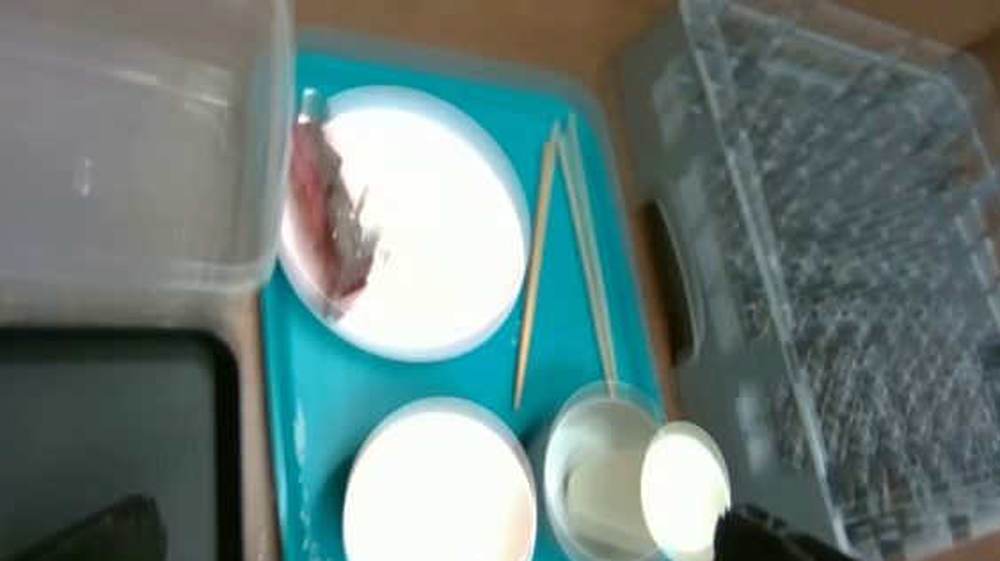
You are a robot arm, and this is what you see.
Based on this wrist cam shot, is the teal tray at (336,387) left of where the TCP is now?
Yes.
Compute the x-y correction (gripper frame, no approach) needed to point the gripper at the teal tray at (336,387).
Left: 6.7 cm; down: 12.6 cm.
